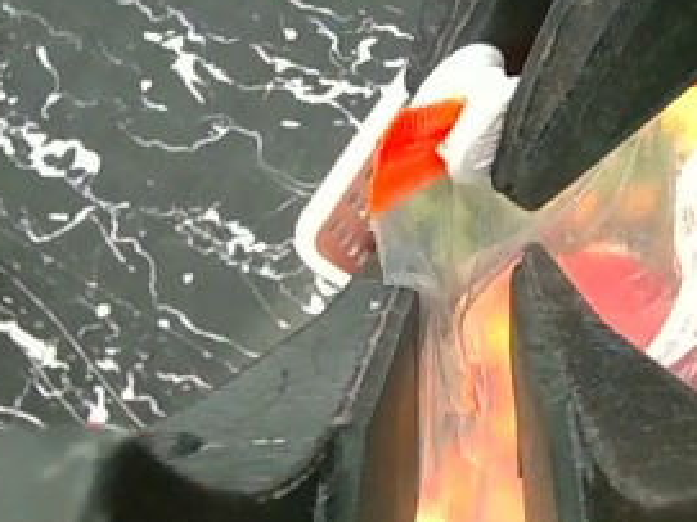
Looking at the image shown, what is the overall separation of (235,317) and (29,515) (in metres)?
0.520

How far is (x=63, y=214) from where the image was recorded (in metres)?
0.593

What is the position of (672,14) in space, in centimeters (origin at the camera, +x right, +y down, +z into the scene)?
(3.5, -2.6, 10.3)

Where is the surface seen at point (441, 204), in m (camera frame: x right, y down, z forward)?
(0.011, -0.007, 0.121)

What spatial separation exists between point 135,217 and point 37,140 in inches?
3.30

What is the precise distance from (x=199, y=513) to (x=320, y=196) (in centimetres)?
42.8

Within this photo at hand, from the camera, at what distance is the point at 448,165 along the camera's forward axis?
11.8 centimetres

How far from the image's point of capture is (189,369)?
1.801 ft

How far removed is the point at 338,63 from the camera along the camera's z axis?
22.99 inches

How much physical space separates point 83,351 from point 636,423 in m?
0.512

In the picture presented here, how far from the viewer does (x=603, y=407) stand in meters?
0.084

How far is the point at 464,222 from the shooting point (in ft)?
0.415

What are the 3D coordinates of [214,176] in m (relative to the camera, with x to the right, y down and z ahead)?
(-0.074, -0.049, 0.580)

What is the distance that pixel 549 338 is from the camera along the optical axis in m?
0.102

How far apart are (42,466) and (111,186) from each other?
0.573m

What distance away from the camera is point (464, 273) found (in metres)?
0.133

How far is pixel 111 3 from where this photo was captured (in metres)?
0.632
